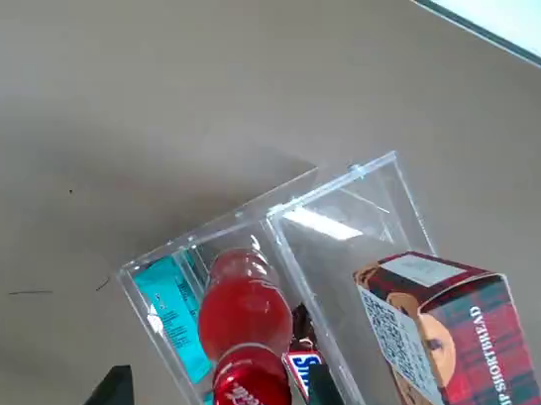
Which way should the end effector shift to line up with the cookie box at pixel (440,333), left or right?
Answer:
The answer is right.
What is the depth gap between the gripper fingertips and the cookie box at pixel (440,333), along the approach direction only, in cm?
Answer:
Around 0.5 centimeters to go.
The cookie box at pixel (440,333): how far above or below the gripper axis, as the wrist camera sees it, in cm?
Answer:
Around 1.5 centimeters up, I think.
